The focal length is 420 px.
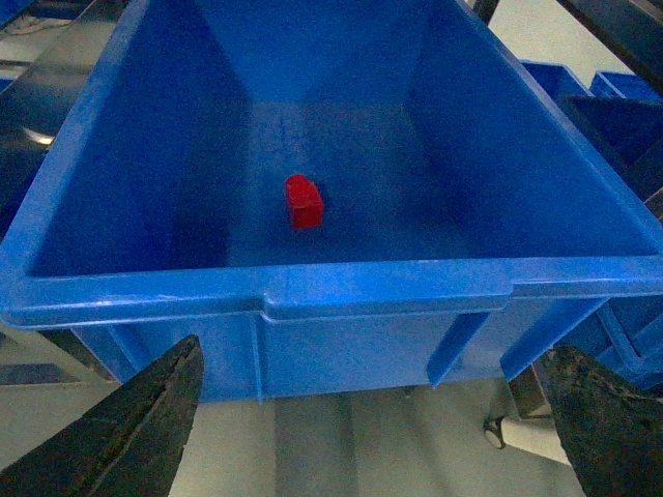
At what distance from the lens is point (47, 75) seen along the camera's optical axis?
1.837 feet

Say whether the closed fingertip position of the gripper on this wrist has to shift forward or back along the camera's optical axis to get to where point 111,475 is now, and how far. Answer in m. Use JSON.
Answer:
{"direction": "back", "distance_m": 0.036}

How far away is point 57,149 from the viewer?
233 mm

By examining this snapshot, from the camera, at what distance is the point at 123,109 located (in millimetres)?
303

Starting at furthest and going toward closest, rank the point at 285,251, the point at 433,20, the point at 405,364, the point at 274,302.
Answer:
the point at 433,20
the point at 285,251
the point at 405,364
the point at 274,302

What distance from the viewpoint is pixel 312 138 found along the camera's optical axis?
556mm

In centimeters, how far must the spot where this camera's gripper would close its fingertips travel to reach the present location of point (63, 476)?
6.4

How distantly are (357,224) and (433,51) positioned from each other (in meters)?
0.256

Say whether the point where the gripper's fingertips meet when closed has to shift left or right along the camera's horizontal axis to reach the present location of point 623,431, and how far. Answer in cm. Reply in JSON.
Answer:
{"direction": "right", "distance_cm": 4.4}

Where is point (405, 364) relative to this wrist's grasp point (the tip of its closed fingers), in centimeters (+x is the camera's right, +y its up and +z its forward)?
(4.0, -5.2, 19.3)

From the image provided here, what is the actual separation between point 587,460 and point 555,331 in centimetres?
20.7

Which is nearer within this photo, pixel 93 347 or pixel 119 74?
pixel 93 347

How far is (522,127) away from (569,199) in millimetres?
84

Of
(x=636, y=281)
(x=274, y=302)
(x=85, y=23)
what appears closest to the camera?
(x=274, y=302)

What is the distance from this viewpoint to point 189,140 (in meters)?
0.521

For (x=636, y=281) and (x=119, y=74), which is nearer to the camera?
(x=636, y=281)

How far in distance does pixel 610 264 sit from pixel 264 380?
21.8 centimetres

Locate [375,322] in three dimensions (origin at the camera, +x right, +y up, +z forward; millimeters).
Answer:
(22, -36, 233)

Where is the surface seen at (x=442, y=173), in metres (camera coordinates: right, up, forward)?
(0.131, 0.105, 0.507)

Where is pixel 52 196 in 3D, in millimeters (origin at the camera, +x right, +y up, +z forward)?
(-144, 32, 210)

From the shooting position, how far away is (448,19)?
0.485m

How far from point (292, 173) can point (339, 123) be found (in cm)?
12.8

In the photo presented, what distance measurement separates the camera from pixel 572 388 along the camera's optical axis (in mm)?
88

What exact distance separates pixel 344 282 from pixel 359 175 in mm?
346

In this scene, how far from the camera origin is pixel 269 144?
0.538 m

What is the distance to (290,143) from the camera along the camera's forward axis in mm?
544
